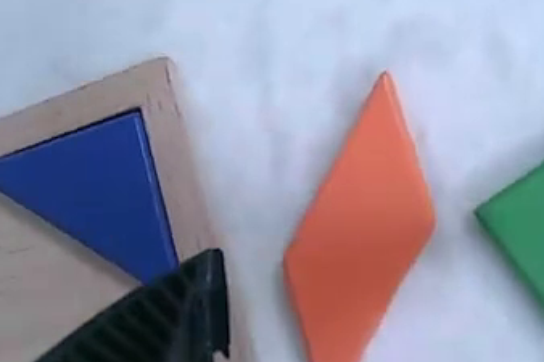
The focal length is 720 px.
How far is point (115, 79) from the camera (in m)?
0.17
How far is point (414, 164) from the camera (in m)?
0.15
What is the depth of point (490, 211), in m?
0.15
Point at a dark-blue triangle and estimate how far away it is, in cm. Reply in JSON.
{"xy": [87, 181], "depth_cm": 16.9}
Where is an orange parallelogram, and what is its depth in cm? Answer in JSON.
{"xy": [370, 221], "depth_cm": 15.5}
